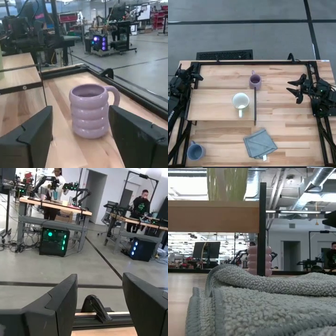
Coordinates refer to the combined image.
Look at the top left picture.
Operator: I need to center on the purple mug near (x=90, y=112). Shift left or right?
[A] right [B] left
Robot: [A]
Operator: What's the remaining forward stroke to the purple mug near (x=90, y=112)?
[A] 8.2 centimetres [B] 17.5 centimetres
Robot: [B]
